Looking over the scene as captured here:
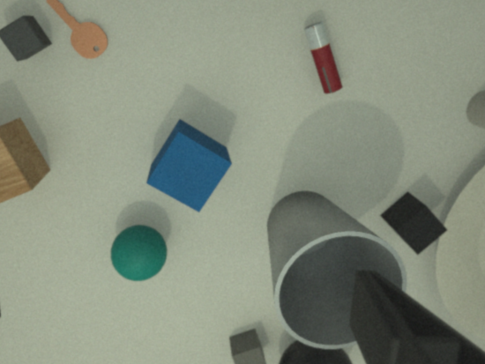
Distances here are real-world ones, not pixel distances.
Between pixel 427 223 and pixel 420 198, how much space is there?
0.033 metres

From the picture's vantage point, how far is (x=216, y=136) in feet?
1.114

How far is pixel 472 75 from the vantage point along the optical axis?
34.7cm

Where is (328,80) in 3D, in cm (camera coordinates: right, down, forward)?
(6.3, -7.4, 32.1)

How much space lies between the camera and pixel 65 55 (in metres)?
0.307

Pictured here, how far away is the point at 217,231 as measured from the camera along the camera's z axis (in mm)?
367

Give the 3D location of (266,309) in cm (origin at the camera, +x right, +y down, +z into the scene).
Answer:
(2.2, 11.4, 39.9)

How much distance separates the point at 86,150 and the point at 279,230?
0.156 meters

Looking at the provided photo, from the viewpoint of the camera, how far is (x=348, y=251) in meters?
0.349

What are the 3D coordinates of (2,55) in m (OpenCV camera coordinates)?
(-0.167, -0.088, 0.302)

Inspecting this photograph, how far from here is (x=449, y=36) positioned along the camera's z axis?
335 millimetres

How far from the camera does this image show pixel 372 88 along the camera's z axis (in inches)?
13.43

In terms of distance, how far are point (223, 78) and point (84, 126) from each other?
0.358 ft

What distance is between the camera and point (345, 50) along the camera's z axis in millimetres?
329

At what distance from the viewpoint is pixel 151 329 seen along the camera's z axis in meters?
0.392

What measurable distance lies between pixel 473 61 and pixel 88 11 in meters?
0.290
